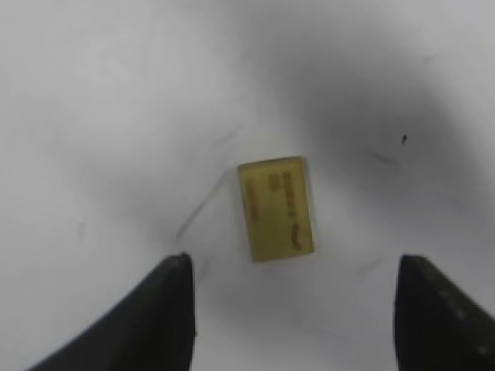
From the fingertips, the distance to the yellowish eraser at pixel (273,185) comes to 6.7 centimeters.
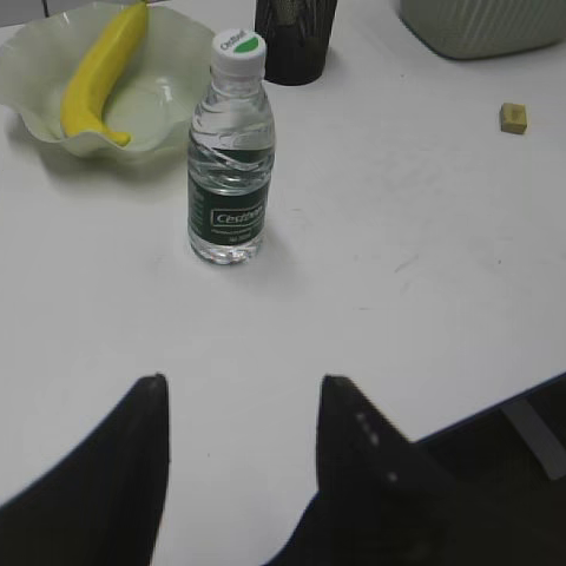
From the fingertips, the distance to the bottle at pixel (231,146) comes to 25.6 centimeters.
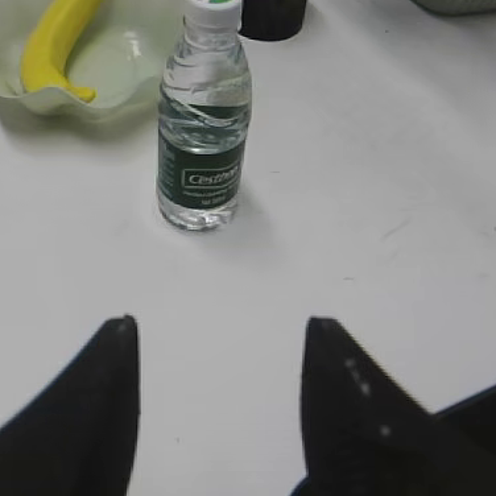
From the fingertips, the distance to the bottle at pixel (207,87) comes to 26.5 centimeters.
